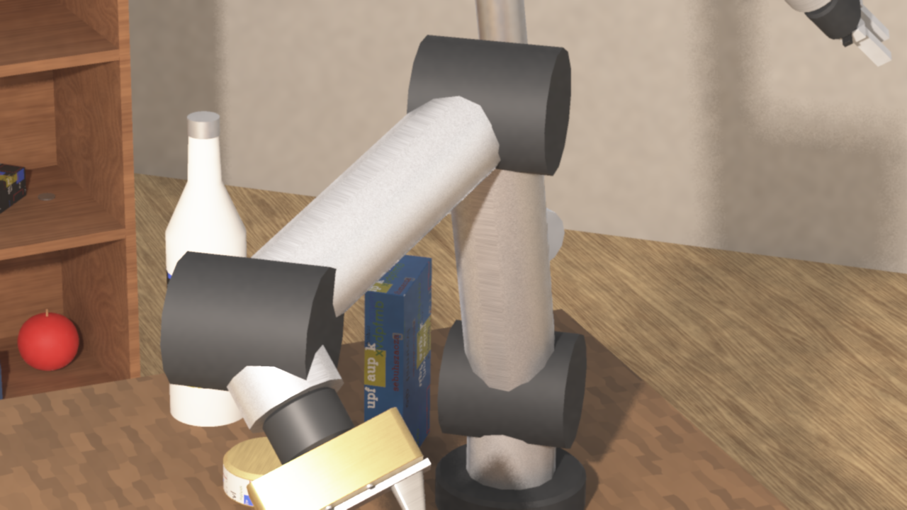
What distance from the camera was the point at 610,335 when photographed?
447.1 centimetres

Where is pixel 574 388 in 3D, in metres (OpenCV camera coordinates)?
(0.107, 0.118, 2.384)

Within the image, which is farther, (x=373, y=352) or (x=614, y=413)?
(x=614, y=413)

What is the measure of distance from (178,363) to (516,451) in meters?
0.465

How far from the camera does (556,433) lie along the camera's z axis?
2355mm

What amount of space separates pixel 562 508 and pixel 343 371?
388mm

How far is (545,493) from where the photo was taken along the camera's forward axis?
2.393 meters

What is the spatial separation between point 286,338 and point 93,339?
1.789 meters

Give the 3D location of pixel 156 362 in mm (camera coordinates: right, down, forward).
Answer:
(-478, 173, 4346)

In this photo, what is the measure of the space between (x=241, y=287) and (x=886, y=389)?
2.453 meters

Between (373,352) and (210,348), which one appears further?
(373,352)

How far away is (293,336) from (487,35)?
0.651 m

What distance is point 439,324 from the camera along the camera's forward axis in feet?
14.771

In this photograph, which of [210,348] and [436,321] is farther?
[436,321]

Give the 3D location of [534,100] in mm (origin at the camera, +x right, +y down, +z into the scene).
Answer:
(64, -122, 2120)

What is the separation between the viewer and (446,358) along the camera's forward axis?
2366 millimetres

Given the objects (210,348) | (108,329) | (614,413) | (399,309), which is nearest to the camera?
(210,348)

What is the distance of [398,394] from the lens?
8.090 feet

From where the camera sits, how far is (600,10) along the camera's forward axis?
4.723m

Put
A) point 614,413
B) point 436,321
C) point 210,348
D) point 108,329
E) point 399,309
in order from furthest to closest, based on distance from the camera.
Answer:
point 436,321
point 108,329
point 614,413
point 399,309
point 210,348

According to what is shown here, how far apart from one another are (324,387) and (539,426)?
0.389 metres

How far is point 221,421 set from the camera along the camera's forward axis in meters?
2.584

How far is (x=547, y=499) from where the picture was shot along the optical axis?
2.383 m
